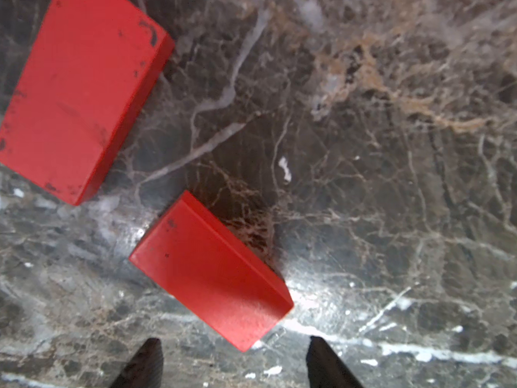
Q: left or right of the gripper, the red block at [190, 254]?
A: From what I can see, left.
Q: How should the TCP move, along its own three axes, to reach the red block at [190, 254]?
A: It's 1.6 cm to the left, 3.1 cm up and 1.3 cm forward.
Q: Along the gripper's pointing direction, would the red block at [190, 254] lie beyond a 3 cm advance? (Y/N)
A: N
